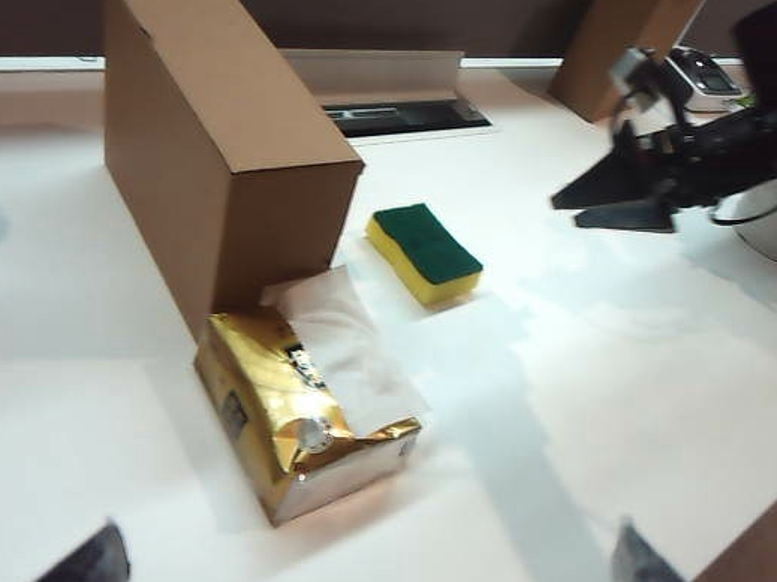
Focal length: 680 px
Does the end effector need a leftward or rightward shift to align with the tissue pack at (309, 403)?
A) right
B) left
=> B) left
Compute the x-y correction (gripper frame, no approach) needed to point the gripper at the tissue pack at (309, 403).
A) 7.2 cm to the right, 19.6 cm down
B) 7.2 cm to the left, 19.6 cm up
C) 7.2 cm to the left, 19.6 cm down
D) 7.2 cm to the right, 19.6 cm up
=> C) 7.2 cm to the left, 19.6 cm down
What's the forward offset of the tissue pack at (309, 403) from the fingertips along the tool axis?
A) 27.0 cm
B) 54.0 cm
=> A) 27.0 cm
